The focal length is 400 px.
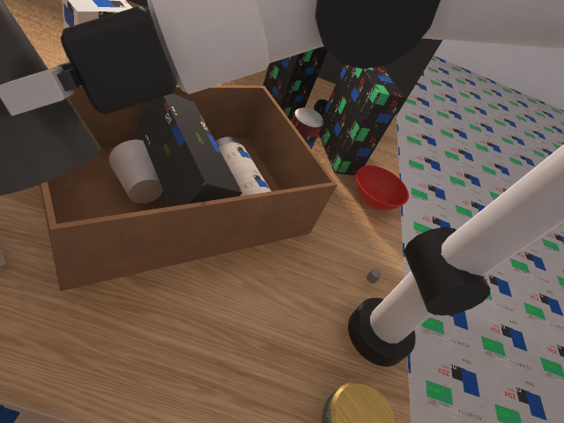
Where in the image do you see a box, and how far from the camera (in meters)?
(358,116), 0.744 meters

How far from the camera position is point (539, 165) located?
37.2 centimetres

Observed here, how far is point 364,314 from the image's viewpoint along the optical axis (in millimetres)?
559

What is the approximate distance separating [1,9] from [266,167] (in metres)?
0.557

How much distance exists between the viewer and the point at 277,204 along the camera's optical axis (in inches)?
22.15

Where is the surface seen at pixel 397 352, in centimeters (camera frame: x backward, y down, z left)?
(-53.3, 19.0, -15.5)

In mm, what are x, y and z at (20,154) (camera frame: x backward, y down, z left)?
(-222, -32, 147)

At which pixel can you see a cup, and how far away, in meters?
(136, 171), 0.567 meters

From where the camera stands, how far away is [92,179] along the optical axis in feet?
2.005

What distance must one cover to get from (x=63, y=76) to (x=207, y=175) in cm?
32.3

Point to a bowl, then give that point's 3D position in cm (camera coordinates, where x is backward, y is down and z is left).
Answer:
(381, 188), at (-82.2, -4.9, -20.6)

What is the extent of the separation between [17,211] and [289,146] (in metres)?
0.415

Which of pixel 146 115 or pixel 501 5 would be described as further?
pixel 146 115

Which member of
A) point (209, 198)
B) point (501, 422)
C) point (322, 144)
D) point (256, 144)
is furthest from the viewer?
point (501, 422)

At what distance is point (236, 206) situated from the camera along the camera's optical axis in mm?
520

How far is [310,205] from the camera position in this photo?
1.997ft

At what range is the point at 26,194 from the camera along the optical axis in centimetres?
56.1

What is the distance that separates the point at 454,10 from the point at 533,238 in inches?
9.91

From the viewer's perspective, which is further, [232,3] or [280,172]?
[280,172]

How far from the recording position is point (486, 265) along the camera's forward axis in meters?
0.412
